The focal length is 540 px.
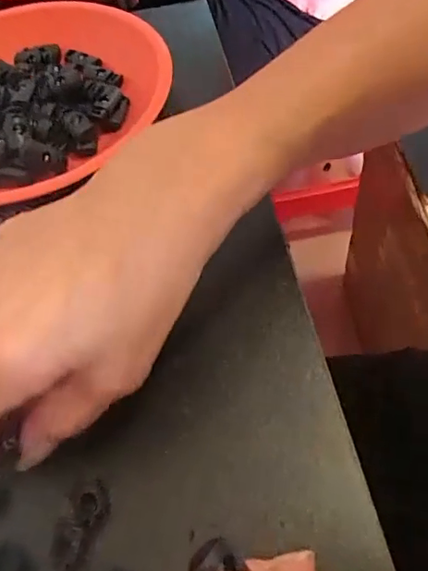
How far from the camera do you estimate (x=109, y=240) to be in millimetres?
188

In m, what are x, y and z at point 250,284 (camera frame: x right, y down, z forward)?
(0.018, -0.001, 0.269)

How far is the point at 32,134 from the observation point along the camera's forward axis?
1.046ft

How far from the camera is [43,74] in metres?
0.35

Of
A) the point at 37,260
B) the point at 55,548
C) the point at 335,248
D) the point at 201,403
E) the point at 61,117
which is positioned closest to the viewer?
the point at 37,260

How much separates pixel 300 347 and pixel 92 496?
4.24 inches

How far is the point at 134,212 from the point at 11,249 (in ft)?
0.15

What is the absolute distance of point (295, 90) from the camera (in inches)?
8.61

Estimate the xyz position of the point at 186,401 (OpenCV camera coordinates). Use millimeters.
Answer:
(-12, 50, 249)

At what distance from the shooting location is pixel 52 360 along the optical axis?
18.2 cm

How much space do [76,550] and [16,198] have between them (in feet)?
0.56

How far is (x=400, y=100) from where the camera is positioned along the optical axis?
24.0 centimetres

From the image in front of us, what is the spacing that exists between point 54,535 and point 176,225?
12.8 centimetres

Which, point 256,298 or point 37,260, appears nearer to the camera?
point 37,260

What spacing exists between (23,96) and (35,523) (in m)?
0.24

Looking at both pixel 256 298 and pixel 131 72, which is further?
pixel 131 72

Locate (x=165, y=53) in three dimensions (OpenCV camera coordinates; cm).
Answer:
(-3.2, -15.0, 33.3)

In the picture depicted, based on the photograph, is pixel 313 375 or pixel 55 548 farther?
pixel 313 375

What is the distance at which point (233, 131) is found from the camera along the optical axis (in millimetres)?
207

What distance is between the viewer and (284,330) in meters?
0.26

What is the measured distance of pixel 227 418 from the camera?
24.7 centimetres

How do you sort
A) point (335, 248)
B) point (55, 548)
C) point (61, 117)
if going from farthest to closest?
point (335, 248) → point (61, 117) → point (55, 548)

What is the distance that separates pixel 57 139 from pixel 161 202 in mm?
159
